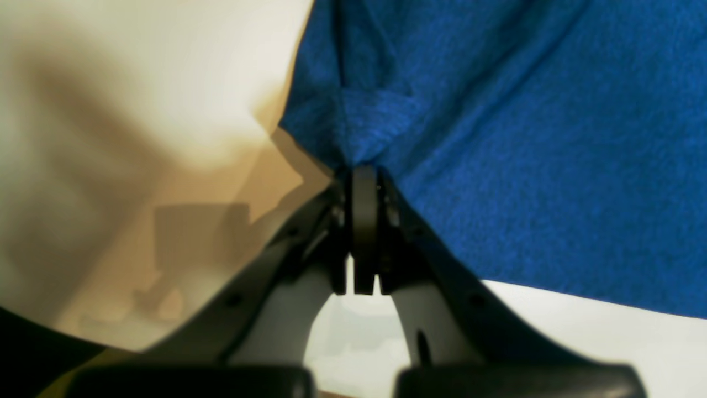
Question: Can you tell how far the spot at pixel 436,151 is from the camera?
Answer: About 13.6cm

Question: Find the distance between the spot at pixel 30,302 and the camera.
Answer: About 15.7cm

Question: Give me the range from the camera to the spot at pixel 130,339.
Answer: About 16.0cm

